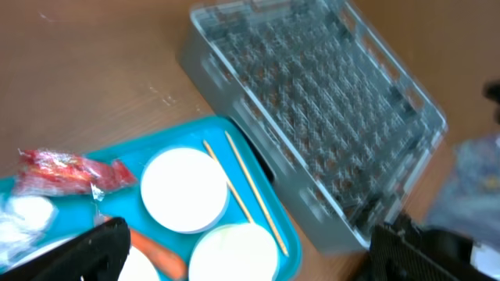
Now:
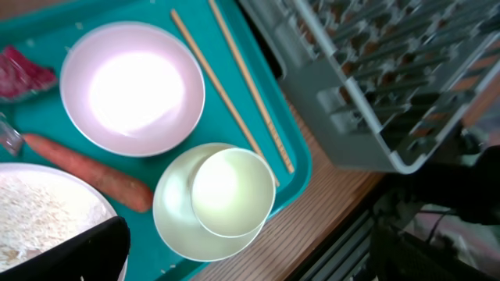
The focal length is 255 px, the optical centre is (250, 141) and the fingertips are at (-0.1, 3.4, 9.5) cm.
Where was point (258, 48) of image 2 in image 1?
[258, 164]
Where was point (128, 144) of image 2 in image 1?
[174, 223]
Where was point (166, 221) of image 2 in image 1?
out of view
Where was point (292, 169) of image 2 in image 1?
[286, 251]
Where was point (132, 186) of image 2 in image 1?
[172, 257]
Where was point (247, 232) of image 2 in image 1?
out of view
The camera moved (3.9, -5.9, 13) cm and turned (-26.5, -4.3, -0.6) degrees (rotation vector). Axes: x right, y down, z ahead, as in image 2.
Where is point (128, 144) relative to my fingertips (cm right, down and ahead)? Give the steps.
Same point in image 1: (174, 223)
Lens distortion: small
Without the rotation = (174, 223) rotated by (26.5, 4.3, 0.6) degrees = (197, 101)
Disparity in x = 197 − 128 = 69 px
Pixels from centre = 197 − 250 = -53 px
Depth = (focal length × move right − pixels from centre × move ahead) / disparity = (255 × 3.9 − (-53) × 13) / 69 = (994.5 − (-689)) / 69 = 1683.5 / 69 = 24.4 cm
Right of the camera ≈ -11.8 cm
Down from the camera ≈ 0.3 cm
From the fingertips = (right, down, depth) − fingertips = (-11.8, 0.3, 24.4) − (-0.1, 3.4, 9.5) = (-11.7, -3.1, 14.9) cm
Would the fingertips close on that exact spot? no
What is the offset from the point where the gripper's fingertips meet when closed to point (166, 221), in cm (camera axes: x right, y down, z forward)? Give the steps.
Same point in image 1: out of view, so can't triangulate
Estimated depth ≈ 23.8 cm
Right of the camera = (x − centre x) × depth / focal length = (166 − 250) × 23.8 / 255 = -7.8 cm
Down from the camera = (y − centre y) × depth / focal length = (221 − 141) × 23.8 / 255 = 7.5 cm
From the fingertips = (right, down, depth) − fingertips = (-7.8, 7.5, 23.8) − (-0.1, 3.4, 9.5) = (-7.7, 4.1, 14.3) cm
Would the fingertips close on that exact spot? no
